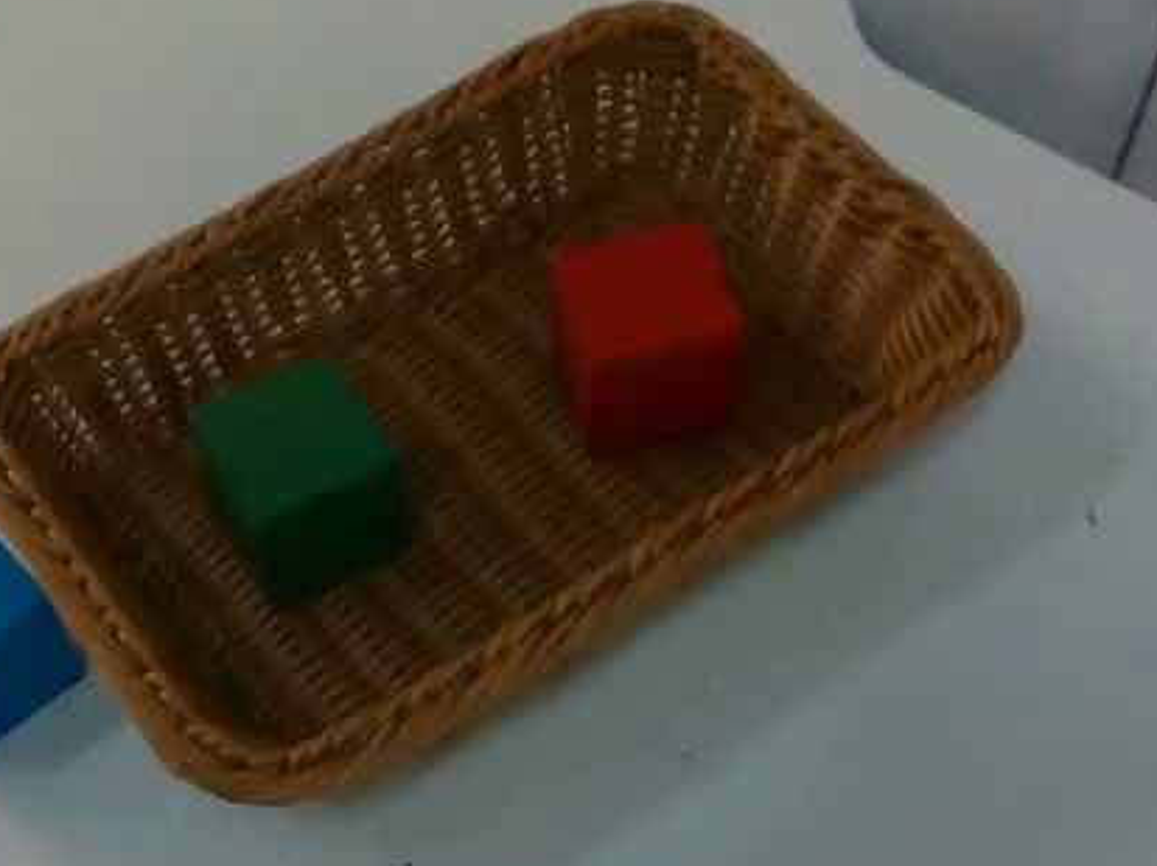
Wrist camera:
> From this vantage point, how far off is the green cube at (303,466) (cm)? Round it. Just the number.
50
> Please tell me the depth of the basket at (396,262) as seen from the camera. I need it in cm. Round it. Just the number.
59
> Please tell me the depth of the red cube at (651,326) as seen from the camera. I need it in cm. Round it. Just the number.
52
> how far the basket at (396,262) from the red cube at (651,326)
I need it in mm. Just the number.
109
